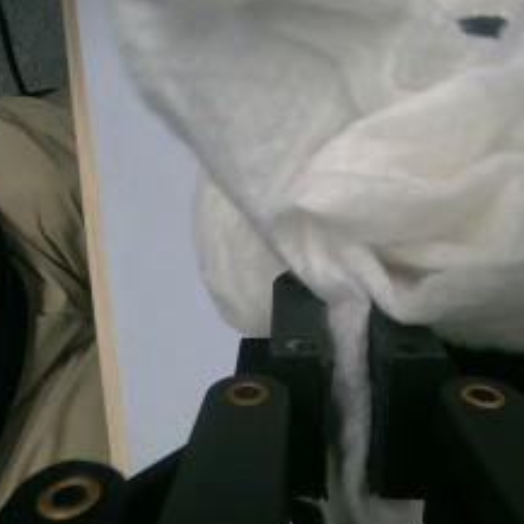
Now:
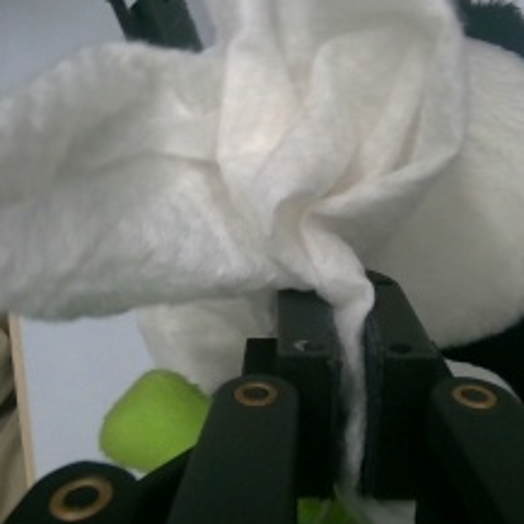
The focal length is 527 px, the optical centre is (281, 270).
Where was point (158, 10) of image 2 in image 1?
moved
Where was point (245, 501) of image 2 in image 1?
on the gripper
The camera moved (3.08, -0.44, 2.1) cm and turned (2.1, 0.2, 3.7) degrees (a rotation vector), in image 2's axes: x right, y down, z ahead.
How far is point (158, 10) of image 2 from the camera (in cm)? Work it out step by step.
In image 1: it moved, so can't triangulate
Estimated depth ≈ 12.8 cm
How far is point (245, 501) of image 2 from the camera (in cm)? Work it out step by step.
In image 1: it moves with the camera, so can't triangulate
Estimated depth ≈ 5.2 cm
